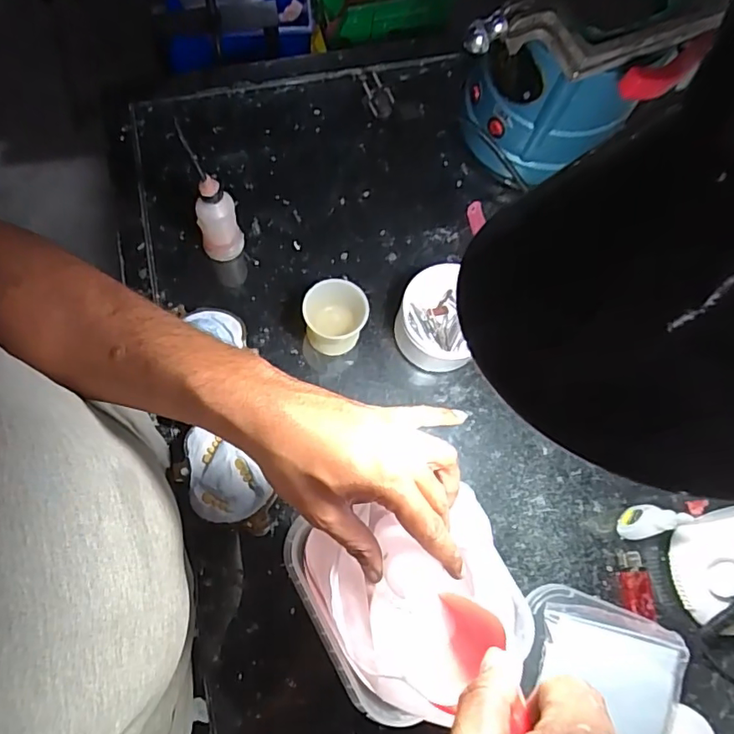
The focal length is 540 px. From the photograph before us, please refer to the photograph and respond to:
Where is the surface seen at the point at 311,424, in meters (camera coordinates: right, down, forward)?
(-0.032, 0.033, 0.304)

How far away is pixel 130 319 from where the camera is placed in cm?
31.3

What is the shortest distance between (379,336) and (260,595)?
0.285m

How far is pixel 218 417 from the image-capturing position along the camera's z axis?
0.303 meters

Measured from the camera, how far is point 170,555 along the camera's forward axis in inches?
12.47

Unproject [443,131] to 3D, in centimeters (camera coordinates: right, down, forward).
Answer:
(8.1, -25.8, 64.6)

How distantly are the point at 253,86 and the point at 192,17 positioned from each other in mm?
115

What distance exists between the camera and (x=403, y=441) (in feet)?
1.103

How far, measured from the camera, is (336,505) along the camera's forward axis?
1.009 ft

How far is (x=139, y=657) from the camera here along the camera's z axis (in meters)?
0.262

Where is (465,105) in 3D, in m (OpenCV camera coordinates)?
(0.098, -0.269, 0.611)

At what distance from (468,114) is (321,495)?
463 mm

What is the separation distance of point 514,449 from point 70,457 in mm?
428

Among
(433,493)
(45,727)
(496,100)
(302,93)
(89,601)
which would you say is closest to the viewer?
(45,727)

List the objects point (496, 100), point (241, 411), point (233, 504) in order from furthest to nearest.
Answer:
point (496, 100)
point (233, 504)
point (241, 411)

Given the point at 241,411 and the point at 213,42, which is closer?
the point at 241,411

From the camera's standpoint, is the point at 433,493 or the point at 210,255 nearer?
the point at 433,493

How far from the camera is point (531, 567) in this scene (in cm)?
52.6

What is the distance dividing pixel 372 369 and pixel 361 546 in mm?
265

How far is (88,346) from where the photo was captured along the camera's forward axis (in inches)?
12.12

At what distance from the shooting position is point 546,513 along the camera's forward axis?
54.4 cm

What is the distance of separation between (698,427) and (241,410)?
211 millimetres

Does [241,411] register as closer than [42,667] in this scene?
No
